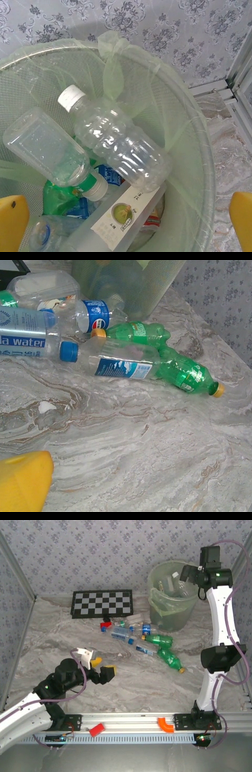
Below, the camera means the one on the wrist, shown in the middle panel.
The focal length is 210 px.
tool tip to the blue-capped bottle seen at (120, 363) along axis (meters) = 0.247
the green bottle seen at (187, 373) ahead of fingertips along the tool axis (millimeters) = 299
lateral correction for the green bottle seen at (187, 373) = right
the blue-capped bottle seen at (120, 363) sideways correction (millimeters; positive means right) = -59
